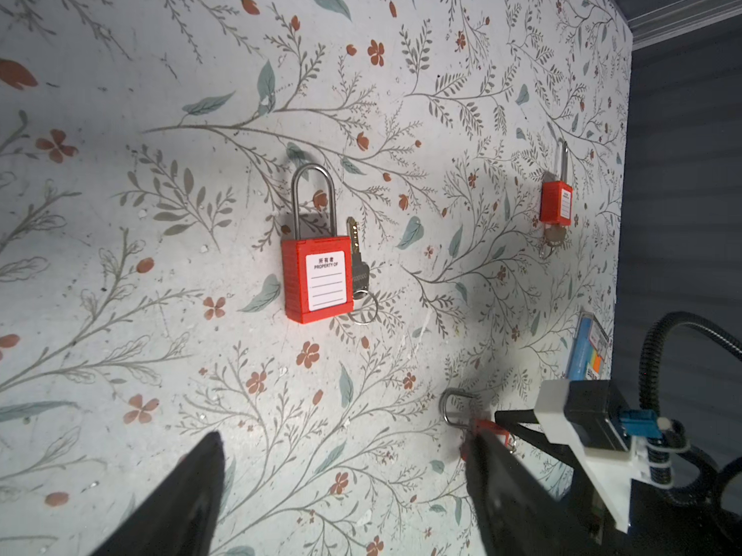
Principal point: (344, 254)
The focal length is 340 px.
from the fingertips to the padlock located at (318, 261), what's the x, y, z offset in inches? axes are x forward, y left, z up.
[3.9, 0.6, 1.9]
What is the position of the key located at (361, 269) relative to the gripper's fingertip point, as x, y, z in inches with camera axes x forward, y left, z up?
[5.6, -0.5, 1.7]
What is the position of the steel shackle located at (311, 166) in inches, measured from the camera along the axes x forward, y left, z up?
[7.8, 0.8, 2.0]
